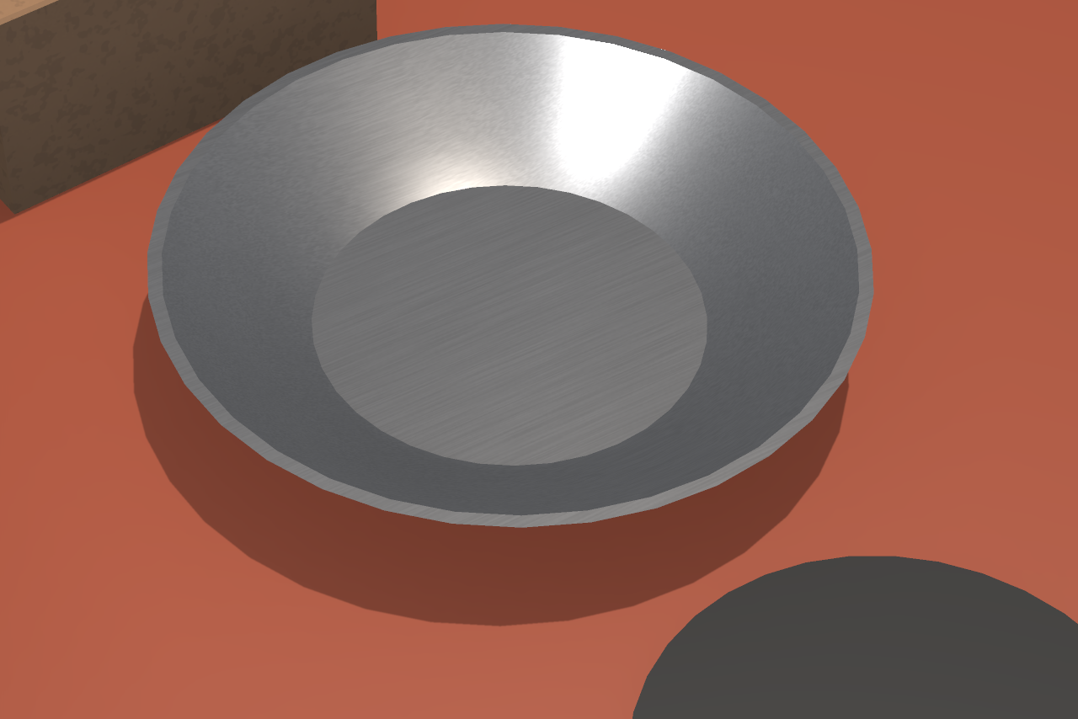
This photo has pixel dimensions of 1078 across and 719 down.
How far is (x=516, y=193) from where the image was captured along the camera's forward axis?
582mm

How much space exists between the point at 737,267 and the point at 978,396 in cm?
5.8

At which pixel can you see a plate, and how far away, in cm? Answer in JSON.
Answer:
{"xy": [509, 275], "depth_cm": 56.4}

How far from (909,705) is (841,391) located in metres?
0.085

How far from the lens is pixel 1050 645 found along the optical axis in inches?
19.55

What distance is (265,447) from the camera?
1.642 feet

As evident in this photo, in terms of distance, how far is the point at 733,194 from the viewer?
570 millimetres

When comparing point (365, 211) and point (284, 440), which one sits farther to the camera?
point (365, 211)

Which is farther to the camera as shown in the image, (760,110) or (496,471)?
(760,110)

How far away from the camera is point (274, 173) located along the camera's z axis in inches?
22.35

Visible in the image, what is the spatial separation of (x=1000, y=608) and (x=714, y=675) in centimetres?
5.9

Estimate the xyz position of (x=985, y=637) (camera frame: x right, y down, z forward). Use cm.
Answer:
(8.6, 5.3, 49.7)

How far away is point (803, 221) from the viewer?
21.93 inches

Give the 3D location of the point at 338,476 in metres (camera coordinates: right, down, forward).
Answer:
(-0.039, 0.022, 0.499)

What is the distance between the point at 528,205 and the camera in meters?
0.580

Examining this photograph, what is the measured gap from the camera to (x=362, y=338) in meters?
0.549
